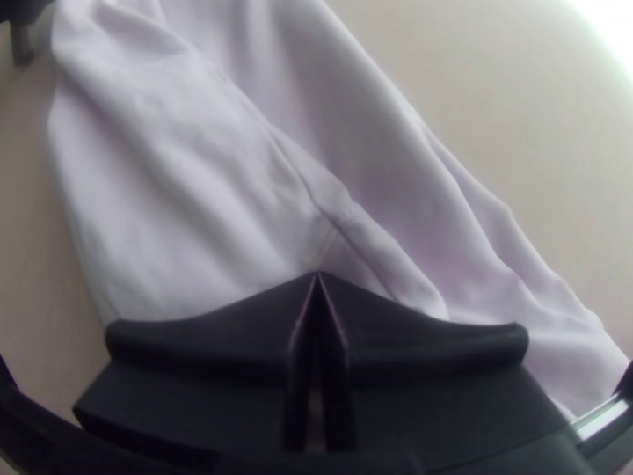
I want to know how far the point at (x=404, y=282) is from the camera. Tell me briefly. Relative to the camera, the point at (x=404, y=282) sits at a depth of 11.0 centimeters.
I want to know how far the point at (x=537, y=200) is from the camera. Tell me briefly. Relative to the camera, the point at (x=537, y=200) sits at a depth of 11.3 centimeters.
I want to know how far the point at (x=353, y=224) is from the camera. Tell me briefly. Relative to the camera, the point at (x=353, y=224) sits at a depth of 11.3 centimeters.
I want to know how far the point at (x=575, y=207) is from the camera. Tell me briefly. Relative to the camera, the point at (x=575, y=207) sits at a depth of 11.1 centimeters.
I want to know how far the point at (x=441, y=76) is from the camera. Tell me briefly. Relative to the camera, the point at (x=441, y=76) sits at a depth of 12.1 centimeters.
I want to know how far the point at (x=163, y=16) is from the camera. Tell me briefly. Relative to the camera, the point at (x=163, y=16) sits at a depth of 12.1 centimeters.
